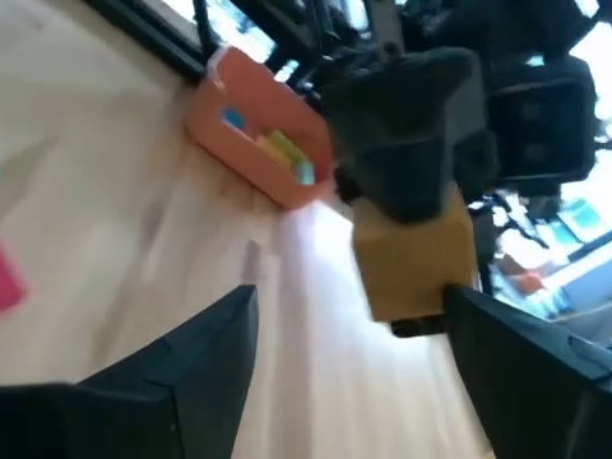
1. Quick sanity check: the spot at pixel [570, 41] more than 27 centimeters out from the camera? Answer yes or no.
no
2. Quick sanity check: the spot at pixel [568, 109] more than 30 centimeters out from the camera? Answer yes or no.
no
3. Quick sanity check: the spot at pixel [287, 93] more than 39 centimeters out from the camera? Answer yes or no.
yes
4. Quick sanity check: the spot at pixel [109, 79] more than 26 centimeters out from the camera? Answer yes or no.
yes
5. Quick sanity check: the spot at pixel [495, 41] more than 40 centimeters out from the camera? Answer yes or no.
no
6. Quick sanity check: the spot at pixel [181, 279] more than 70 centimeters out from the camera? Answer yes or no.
no
